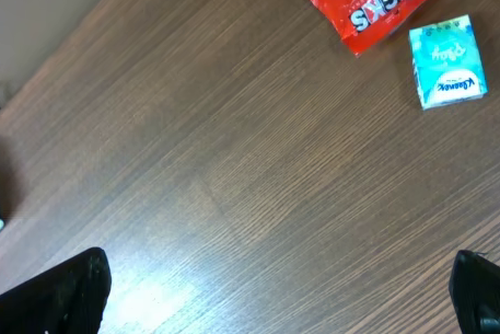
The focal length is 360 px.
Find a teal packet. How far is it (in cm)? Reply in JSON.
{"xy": [450, 76], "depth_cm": 31.4}
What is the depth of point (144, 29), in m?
0.458
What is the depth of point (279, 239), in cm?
36.8
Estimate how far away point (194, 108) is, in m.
0.420
